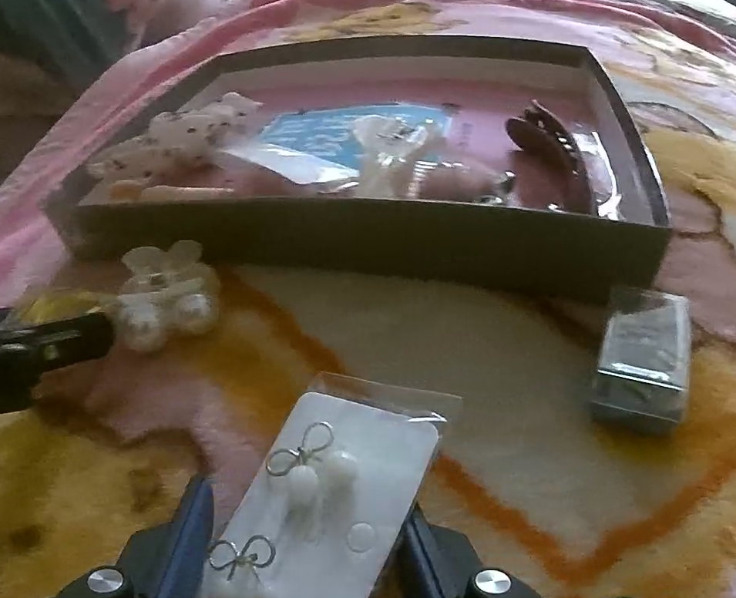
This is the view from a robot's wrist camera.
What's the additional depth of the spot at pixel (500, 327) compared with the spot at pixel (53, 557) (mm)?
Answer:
56 mm
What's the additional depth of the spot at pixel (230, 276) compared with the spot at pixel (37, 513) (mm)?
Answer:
78 mm
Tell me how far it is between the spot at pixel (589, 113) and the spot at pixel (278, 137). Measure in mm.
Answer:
205 mm
